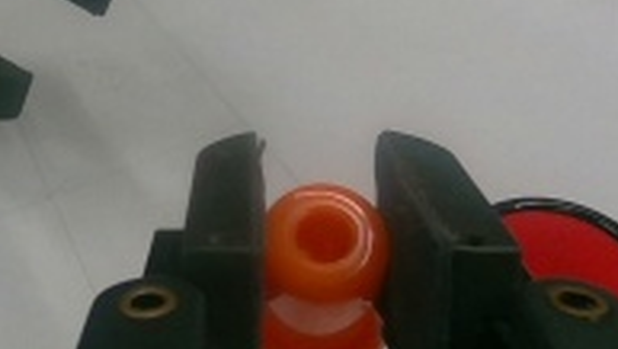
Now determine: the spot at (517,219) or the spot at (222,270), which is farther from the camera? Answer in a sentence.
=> The spot at (517,219) is the farther one.
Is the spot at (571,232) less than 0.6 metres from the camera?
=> Yes.
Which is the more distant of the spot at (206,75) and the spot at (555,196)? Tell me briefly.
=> The spot at (206,75), I'd say.
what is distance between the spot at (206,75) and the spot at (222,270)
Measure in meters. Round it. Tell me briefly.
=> Approximately 0.29 metres.
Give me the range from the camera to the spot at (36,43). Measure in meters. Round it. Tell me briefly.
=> Maybe 0.38 metres.
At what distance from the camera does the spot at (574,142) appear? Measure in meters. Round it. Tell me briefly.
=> About 0.30 metres.
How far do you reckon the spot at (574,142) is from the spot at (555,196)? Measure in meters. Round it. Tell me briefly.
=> Close to 0.04 metres.
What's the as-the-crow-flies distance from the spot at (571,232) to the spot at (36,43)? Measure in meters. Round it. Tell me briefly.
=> ~0.29 metres
